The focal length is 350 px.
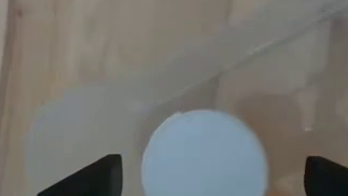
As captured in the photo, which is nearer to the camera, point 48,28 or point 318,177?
point 318,177

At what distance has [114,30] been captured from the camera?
0.700 ft

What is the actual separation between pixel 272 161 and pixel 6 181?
16.9 centimetres

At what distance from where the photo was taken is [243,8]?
0.197 meters

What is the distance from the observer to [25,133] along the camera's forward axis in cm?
22.5

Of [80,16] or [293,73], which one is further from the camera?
[80,16]

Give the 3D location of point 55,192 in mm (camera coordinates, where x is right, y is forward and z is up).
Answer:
(-26, 77, -21)

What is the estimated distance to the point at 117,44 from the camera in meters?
0.213

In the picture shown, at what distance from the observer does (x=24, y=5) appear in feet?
0.743

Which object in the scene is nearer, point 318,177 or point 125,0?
point 318,177

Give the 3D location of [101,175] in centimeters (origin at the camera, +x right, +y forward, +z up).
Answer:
(-1.8, 8.9, -2.0)

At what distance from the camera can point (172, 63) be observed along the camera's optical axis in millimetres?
206

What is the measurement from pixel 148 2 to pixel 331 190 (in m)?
0.157

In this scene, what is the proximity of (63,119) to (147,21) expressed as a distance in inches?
3.13

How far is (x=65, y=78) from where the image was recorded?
22.0 cm

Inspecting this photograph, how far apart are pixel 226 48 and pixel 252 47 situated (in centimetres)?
1.4

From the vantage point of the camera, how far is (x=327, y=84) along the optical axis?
0.187m

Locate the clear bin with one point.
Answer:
[162, 87]
